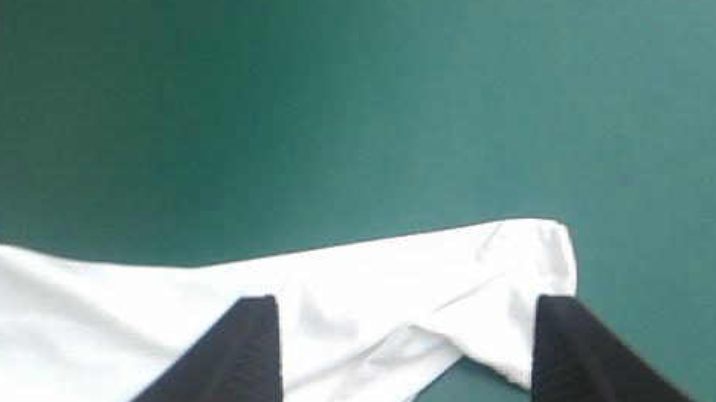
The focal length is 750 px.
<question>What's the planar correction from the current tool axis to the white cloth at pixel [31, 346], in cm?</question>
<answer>20.6 centimeters to the left and 18.1 centimeters down</answer>
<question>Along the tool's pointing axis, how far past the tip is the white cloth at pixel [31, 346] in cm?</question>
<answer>~25.7 centimeters</answer>
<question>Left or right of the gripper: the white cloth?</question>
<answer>left</answer>
